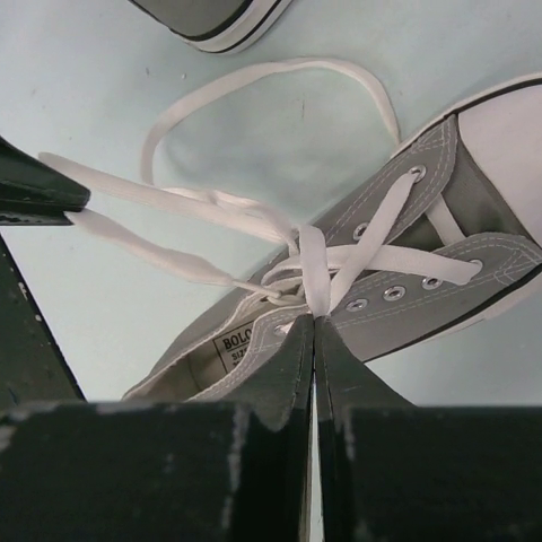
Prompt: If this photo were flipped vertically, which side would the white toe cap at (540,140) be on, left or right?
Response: right

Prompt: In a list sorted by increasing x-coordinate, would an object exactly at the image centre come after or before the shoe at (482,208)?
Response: before

